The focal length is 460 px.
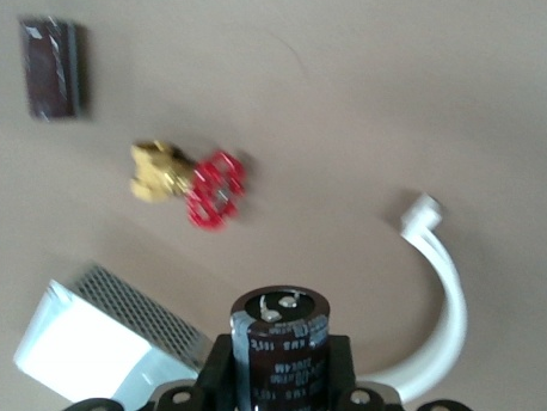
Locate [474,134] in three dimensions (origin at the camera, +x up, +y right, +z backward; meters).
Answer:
(0.044, 0.125, -0.278)

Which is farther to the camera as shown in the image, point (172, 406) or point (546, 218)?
point (546, 218)

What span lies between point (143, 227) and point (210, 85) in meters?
0.121

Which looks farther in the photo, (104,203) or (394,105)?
(104,203)

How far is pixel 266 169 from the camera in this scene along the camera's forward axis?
1.036ft

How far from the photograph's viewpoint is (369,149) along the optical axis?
295 millimetres

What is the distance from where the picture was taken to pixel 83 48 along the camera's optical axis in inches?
12.32

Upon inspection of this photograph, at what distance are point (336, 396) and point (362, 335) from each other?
236 millimetres

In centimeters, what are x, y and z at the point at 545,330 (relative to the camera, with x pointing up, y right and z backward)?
(-9.0, 19.5, -31.6)

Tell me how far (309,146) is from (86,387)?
0.852 feet

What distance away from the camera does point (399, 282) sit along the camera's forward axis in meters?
0.326

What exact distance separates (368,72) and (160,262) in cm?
20.9

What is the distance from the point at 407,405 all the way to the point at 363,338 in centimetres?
7.4

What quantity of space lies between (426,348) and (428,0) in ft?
0.785

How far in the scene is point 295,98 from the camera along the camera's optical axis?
0.294 m

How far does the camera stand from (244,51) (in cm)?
29.0

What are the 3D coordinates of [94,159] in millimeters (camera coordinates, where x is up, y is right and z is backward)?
(33, -127, -342)

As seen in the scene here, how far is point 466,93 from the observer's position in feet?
0.886

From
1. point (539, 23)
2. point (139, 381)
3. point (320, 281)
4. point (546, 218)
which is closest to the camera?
point (539, 23)

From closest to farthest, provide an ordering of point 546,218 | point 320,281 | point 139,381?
point 546,218 → point 320,281 → point 139,381

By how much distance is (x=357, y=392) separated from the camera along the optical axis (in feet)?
0.388

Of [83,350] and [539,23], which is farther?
[83,350]

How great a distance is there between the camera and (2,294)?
0.410 m
